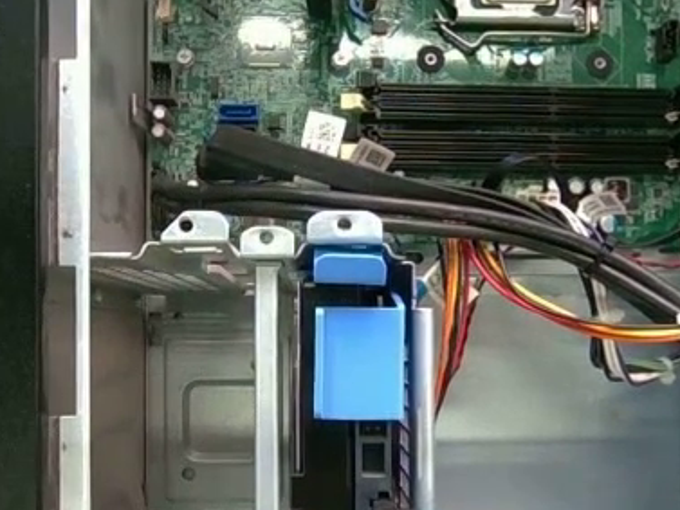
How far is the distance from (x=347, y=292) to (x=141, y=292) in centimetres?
15.6

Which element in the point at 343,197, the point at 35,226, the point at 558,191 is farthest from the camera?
the point at 558,191

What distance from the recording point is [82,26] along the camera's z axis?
160 millimetres

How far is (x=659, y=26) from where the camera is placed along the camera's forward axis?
32.3cm

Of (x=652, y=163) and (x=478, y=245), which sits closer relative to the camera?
(x=478, y=245)

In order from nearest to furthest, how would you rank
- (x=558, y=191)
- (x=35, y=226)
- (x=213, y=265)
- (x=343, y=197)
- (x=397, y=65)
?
(x=35, y=226)
(x=213, y=265)
(x=343, y=197)
(x=558, y=191)
(x=397, y=65)

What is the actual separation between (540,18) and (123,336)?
220 millimetres

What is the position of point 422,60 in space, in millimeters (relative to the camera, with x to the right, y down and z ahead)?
(36, -83, 316)

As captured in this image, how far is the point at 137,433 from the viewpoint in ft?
0.954

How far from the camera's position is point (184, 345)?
1.023ft

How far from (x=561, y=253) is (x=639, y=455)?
0.129 metres

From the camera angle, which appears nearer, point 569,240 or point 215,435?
point 569,240

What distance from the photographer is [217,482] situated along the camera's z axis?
305 mm

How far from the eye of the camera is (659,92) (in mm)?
314

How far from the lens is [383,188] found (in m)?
0.239

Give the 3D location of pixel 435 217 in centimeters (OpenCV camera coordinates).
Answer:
(3.2, -1.2, 24.0)

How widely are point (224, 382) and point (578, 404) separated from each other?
0.526ft

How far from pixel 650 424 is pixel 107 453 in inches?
9.31

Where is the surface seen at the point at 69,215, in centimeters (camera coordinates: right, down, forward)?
(-5.7, -0.8, 15.4)

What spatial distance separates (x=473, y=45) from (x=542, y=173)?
2.50 inches

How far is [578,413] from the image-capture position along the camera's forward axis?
0.318 m

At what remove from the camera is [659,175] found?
0.315 meters
